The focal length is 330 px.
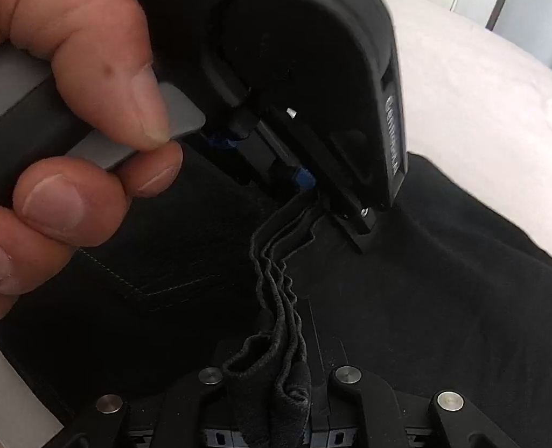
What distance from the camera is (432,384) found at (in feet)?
0.522

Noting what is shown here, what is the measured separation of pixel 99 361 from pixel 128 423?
0.102 metres

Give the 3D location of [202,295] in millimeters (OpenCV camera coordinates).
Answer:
(-40, 39, 176)

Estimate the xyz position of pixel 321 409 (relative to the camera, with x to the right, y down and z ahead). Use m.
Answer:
(0.011, 0.045, 0.071)

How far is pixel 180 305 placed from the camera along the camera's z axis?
0.172 meters

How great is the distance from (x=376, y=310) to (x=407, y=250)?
48 millimetres

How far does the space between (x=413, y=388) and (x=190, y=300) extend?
13.4cm

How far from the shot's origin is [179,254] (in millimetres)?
190

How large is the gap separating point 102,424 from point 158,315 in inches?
4.35

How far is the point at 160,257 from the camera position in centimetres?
18.7

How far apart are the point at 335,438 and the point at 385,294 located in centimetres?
13.5

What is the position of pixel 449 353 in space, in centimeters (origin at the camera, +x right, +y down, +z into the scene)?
(10.4, 7.8, 16.9)

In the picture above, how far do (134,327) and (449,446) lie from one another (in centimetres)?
15.6

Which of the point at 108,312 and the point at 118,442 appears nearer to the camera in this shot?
the point at 118,442

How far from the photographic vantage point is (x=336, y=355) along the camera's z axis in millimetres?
92

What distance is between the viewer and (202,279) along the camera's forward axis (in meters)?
0.181

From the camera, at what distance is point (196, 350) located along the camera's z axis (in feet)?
0.514

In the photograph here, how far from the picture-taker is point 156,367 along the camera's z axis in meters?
0.149

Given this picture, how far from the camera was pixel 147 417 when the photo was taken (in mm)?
67
